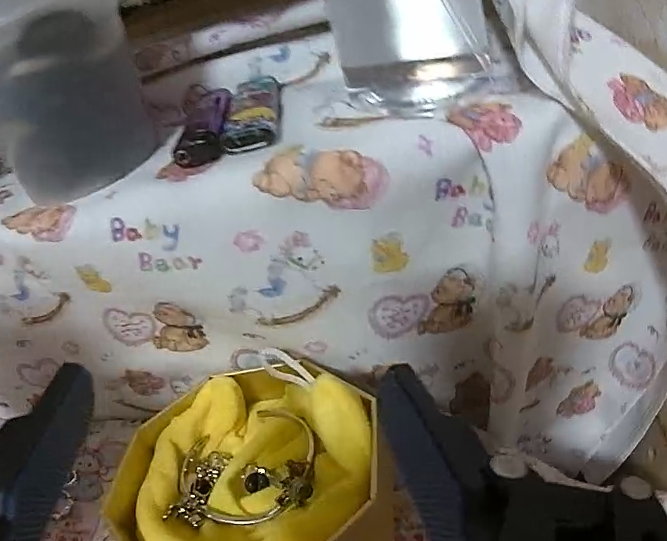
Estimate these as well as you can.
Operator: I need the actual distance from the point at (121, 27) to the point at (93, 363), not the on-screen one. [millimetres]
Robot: 177
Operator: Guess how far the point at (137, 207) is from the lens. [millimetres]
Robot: 183
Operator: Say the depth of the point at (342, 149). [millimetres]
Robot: 176
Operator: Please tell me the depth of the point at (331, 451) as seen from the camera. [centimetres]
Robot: 18.2
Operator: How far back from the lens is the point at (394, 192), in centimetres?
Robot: 17.8
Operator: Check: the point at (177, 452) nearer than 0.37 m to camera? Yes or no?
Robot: yes
